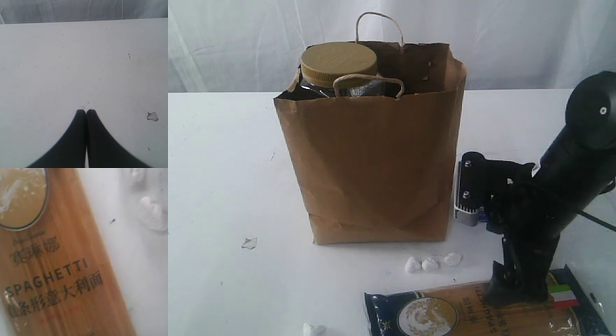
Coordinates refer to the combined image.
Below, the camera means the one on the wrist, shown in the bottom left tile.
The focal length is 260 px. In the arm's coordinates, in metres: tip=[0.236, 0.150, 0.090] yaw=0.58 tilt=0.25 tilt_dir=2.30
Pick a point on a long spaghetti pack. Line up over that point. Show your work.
Long spaghetti pack: at (56, 282)
Spot straight below the gripper: (88, 277)
Error right in the image ≈ -0.022 m
Error up in the image ≈ -0.004 m
Image right, in the arm's axes = (cos(yaw), sin(yaw)) = (cos(0.58), sin(0.58)) = (0.836, 0.548)
Image up, in the arm's axes = (-sin(yaw), cos(yaw)) = (-0.548, 0.836)
Move = error right × image right + error up × image up = -0.022 × (0.836, 0.548) + (-0.004) × (-0.548, 0.836) = (-0.016, -0.015) m
Target = tip + move = (0.236, 0.150) + (-0.016, -0.015) = (0.220, 0.135) m
Distance to move = √((-0.016)² + (-0.015)²) = 0.022 m
Lined up to begin with (within 0.02 m)? 0.022 ≥ 0.02, so no
